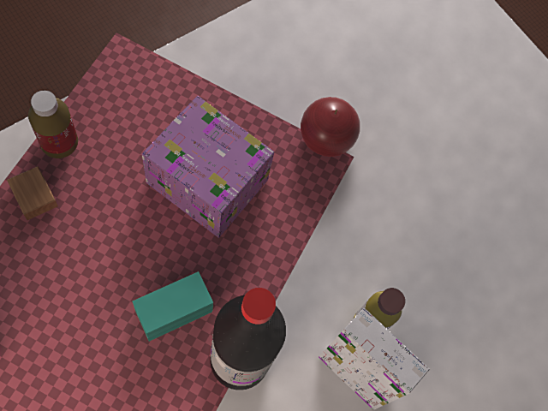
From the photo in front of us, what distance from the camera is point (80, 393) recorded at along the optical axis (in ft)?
2.97

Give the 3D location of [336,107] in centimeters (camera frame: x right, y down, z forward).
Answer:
(8.5, -13.4, 100.1)

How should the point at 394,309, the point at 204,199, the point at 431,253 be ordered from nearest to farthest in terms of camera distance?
the point at 394,309 → the point at 204,199 → the point at 431,253

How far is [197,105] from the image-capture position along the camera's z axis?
0.96m

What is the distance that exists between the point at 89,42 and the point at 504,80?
1.32 m

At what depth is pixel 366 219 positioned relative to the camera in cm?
102.9

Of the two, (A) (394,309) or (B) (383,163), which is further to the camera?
(B) (383,163)

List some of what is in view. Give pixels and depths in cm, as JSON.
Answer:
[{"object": "bottle", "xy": [52, 125], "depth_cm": 93.8}, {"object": "block", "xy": [32, 193], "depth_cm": 96.8}, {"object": "box", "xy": [373, 361], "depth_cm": 79.1}]

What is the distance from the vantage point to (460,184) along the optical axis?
1064mm

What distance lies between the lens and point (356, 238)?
3.338ft

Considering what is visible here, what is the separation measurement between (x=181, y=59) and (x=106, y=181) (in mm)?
221

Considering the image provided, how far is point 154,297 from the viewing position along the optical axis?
90.6 cm

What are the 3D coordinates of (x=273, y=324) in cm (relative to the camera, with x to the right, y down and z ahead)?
(0.0, 11.8, 73.1)

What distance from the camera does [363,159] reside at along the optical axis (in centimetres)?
106.3

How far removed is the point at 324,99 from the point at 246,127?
12.4 cm

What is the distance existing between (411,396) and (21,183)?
1.904ft

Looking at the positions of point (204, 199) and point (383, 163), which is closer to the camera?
point (204, 199)

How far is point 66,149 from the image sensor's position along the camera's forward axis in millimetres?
1000
